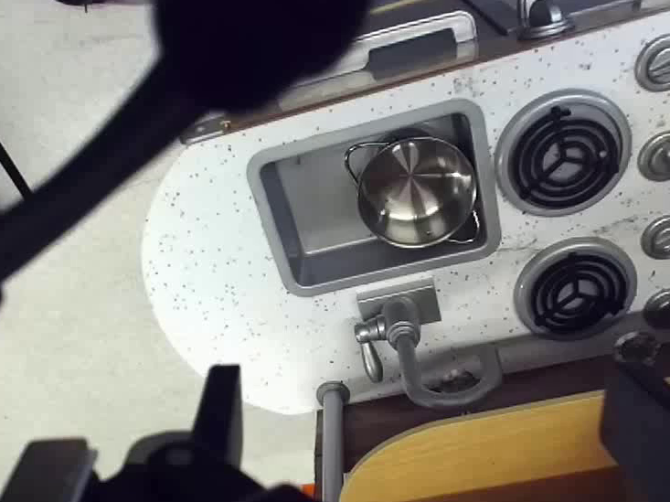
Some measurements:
Locate the grey sink and estimate the distance from the camera (cm).
(325, 205), 78.7 cm

Where in the image can you see the curved faucet?
(408, 337)

